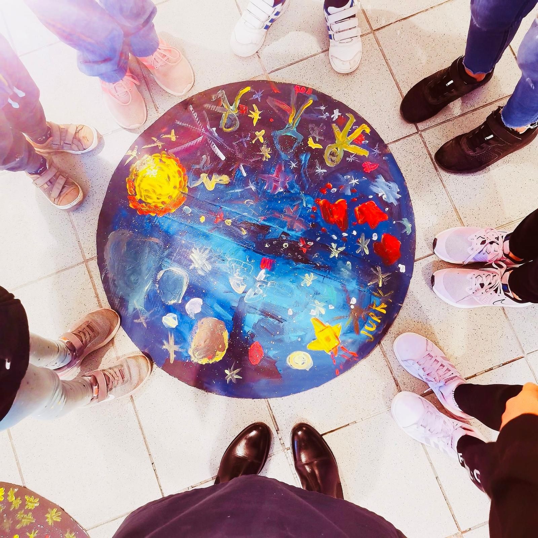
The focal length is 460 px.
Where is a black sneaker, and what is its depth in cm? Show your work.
Position in the image: (438, 92)
Edges: (400, 113), (492, 71)
Size in pixels = sqrt((492 - 400)^2 + (113 - 71)^2) = 101 px
True size ≈ 22.9 cm
Distance = focal length * true size / size in pixels = 460 * 22.9 / 101 = 104.3 cm
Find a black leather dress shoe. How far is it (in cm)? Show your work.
Position in the image: (315, 462)
Edges: (297, 424), (336, 498)
Size in pixels = sqrt((336 - 297)^2 + (498 - 424)^2) = 84 px
True size ≈ 18.5 cm
Distance = focal length * true size / size in pixels = 460 * 18.5 / 84 = 101.3 cm
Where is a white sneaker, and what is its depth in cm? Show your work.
Position in the image: (474, 286)
Edges: (431, 282), (529, 303)
Size in pixels = sqrt((529 - 431)^2 + (303 - 282)^2) = 100 px
True size ≈ 21.6 cm
Distance = focal length * true size / size in pixels = 460 * 21.6 / 100 = 99.4 cm
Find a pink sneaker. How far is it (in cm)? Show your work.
Position in the image: (88, 337)
Edges: (56, 372), (113, 310)
Size in pixels = sqrt((113 - 56)^2 + (372 - 310)^2) = 84 px
True size ≈ 19.0 cm
Distance = focal length * true size / size in pixels = 460 * 19.0 / 84 = 104.0 cm
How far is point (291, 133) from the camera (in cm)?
108.7
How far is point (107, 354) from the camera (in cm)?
109.1
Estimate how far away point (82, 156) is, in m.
1.14
